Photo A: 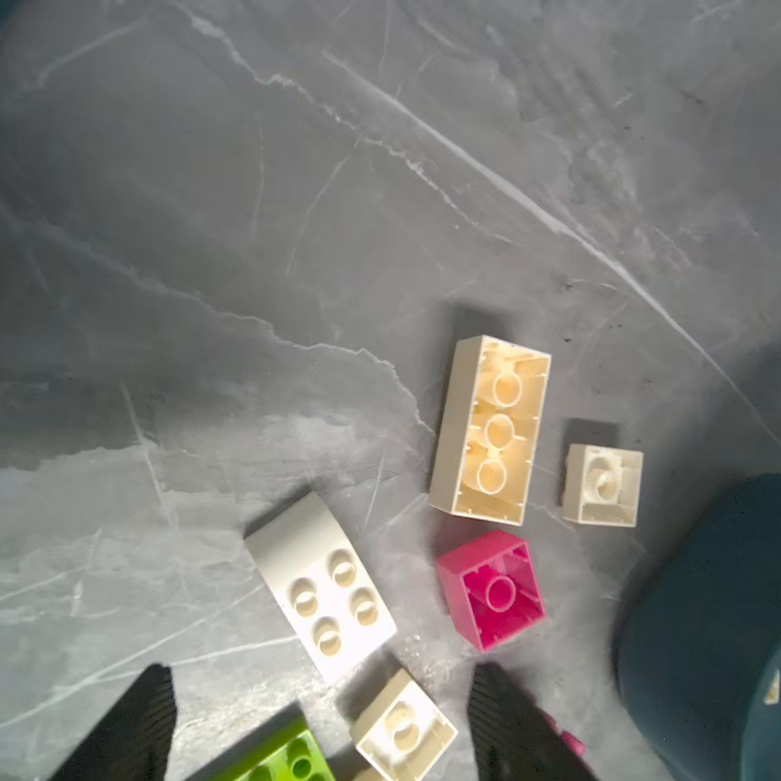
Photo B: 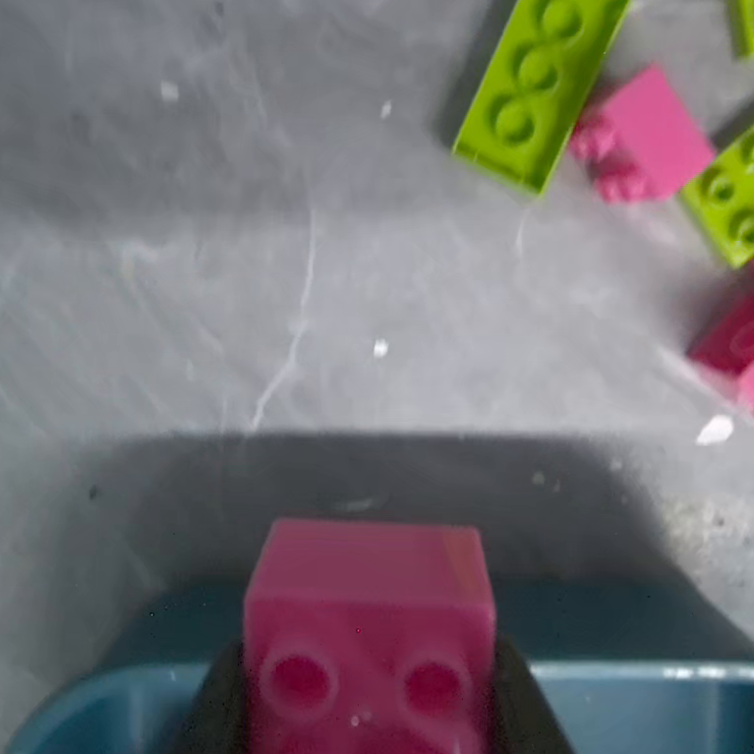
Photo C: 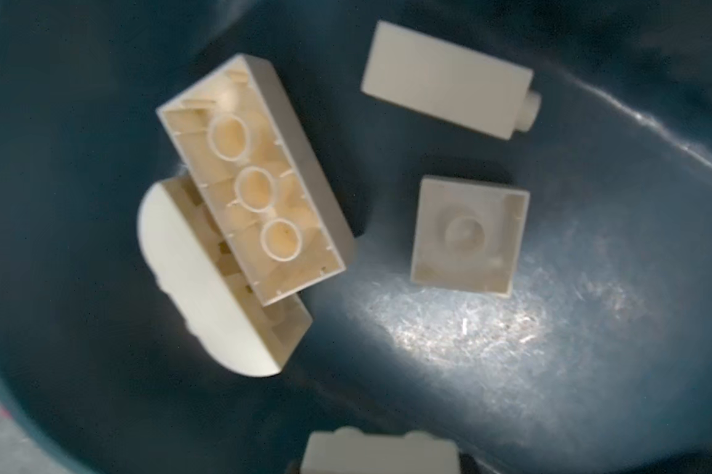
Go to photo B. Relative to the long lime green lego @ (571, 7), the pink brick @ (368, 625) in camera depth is closer.
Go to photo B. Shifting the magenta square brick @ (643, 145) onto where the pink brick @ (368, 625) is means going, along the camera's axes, 77 millimetres left, 80 millimetres down and 103 millimetres back.
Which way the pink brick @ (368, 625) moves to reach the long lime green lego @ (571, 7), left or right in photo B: right.
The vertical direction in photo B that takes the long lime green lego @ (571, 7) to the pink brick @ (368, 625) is down.
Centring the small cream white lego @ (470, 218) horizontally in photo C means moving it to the left.
